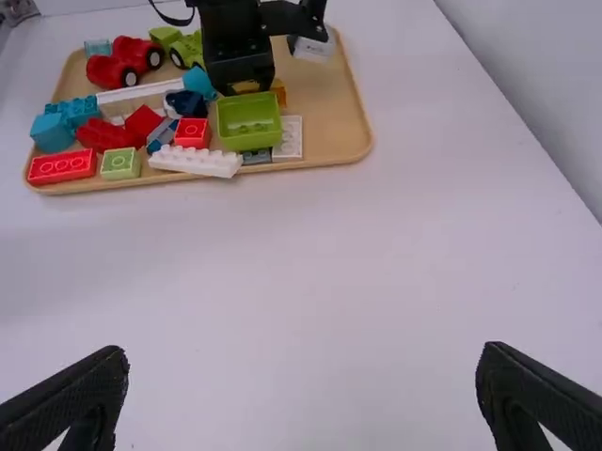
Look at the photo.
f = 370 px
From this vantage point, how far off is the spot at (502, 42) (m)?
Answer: 0.479 m from the camera.
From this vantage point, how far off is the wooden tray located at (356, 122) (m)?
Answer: 0.436 m from the camera.
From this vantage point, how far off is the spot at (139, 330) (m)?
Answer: 0.309 m from the camera.
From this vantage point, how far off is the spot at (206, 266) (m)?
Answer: 0.340 m from the camera.
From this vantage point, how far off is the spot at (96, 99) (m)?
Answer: 0.429 m from the camera.
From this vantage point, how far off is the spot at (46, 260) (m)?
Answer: 0.346 m from the camera.
